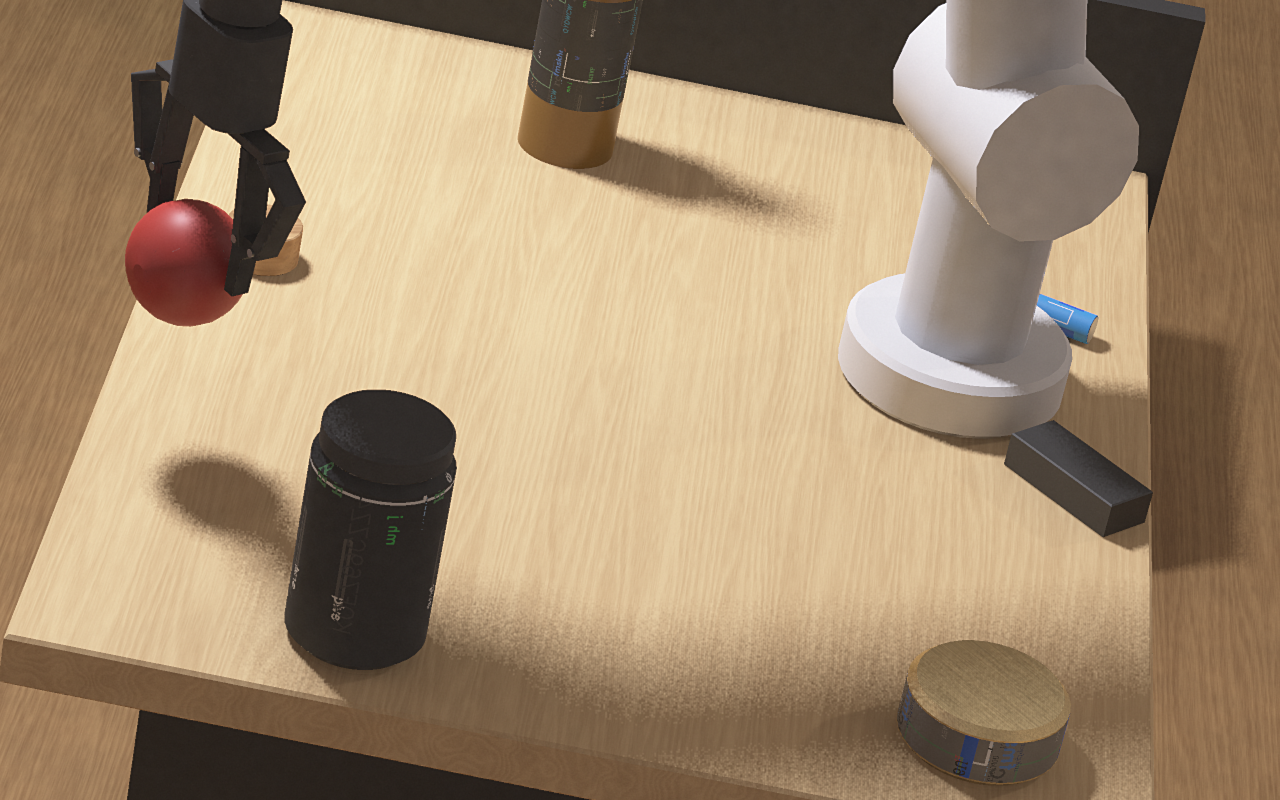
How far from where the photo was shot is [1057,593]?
2.374m

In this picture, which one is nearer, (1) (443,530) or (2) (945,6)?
(1) (443,530)

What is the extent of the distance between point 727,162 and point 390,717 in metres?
0.653

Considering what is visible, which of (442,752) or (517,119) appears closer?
(442,752)

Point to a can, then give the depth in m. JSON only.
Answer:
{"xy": [983, 712], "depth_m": 2.203}

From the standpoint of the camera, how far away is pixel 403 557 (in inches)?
85.13

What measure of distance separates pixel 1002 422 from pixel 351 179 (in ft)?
1.404

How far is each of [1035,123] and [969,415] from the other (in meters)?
0.186

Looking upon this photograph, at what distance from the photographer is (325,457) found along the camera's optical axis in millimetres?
2153

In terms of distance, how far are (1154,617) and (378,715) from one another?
5.721 ft

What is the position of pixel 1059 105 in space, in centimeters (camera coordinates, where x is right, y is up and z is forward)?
(22.9, 16.1, 239.2)

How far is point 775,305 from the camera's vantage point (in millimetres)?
2585

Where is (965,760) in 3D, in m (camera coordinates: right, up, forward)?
(0.164, -0.181, 2.200)

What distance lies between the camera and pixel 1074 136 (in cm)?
240.8

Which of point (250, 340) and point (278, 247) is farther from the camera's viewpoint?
point (250, 340)

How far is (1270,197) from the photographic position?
453.7 cm

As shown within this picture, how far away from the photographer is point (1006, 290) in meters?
2.474

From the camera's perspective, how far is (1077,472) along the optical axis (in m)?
2.441
